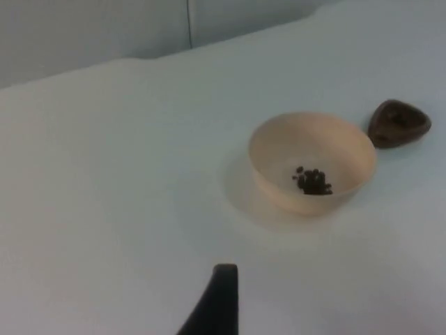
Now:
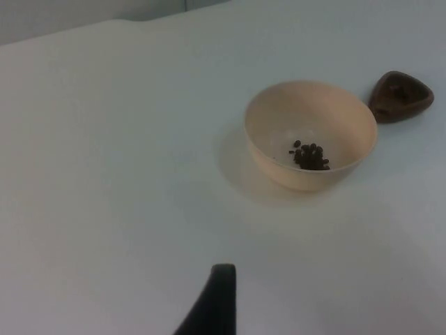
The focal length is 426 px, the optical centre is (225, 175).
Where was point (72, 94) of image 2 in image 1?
[85, 129]
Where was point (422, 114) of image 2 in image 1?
[421, 139]
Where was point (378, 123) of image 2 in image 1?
[378, 148]
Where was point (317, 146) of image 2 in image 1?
[319, 171]
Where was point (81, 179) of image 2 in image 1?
[95, 209]
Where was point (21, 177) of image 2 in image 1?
[37, 209]
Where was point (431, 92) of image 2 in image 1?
[428, 118]
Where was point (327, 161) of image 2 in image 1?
[329, 186]
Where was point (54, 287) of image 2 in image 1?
[70, 314]
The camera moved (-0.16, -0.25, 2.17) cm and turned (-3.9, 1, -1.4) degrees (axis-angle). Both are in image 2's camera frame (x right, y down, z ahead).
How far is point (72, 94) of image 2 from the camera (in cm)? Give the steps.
Match in image 1: (85, 129)
Lens distortion: small
With the camera's turn undone = (85, 129) rotated by (3.9, -1, 1.4) degrees = (77, 95)
Shift in x = 77 − 72 = 5 px, too small to triangulate
Depth ≈ 59.7 cm
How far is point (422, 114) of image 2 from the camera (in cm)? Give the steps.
Match in image 1: (421, 139)
Lens distortion: small
With the camera's turn undone = (421, 139) rotated by (3.9, -1, 1.4) degrees = (415, 115)
Shift in x = 415 − 422 = -7 px, too small to triangulate
Depth ≈ 58.4 cm
